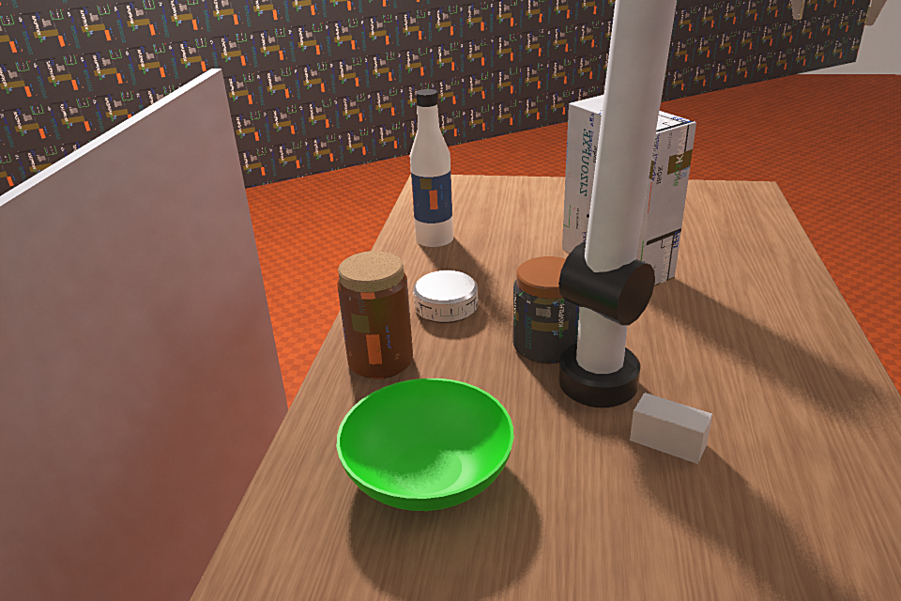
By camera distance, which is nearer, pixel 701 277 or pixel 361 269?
pixel 361 269

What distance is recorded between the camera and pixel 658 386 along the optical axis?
0.82 meters

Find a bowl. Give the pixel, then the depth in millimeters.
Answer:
[425,443], 752 millimeters

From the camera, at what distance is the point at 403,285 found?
811 millimetres

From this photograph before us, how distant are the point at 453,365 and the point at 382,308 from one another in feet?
0.41

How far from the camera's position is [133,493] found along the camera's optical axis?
3.733 ft

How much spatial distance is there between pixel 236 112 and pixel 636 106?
302.8 centimetres

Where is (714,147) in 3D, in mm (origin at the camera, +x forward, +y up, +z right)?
(3787, 787, 1363)

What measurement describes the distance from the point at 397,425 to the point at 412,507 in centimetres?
13.4

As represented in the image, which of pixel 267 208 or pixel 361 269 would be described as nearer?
pixel 361 269

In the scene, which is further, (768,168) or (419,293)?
(768,168)

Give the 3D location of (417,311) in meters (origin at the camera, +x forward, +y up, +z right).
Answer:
(0.965, -0.014, -0.044)

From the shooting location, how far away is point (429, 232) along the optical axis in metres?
1.12

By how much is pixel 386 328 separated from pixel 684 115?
3.88 metres

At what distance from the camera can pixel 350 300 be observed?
0.80 metres

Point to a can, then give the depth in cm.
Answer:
(446, 296), 94.1 cm

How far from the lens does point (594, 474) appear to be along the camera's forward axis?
0.71 metres

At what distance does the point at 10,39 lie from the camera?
285.5cm

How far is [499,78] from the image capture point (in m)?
3.90
